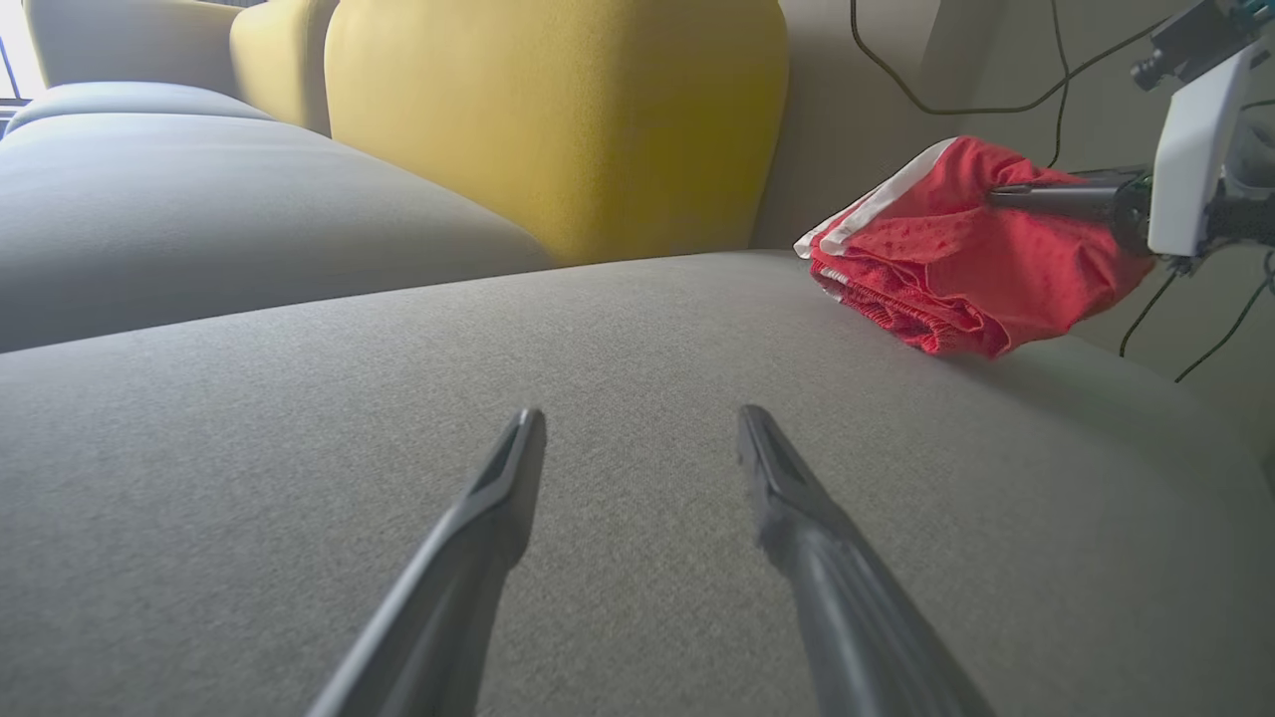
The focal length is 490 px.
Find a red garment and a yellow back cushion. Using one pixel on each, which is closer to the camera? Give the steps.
Red garment: pixel (976, 277), depth ≈ 30.9 cm
Yellow back cushion: pixel (586, 111), depth ≈ 53.5 cm
Comparison: 30.9 < 53.5
Closer to the camera: red garment
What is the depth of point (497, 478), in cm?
8.4
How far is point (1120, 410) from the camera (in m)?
0.310
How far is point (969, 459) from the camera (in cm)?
21.8
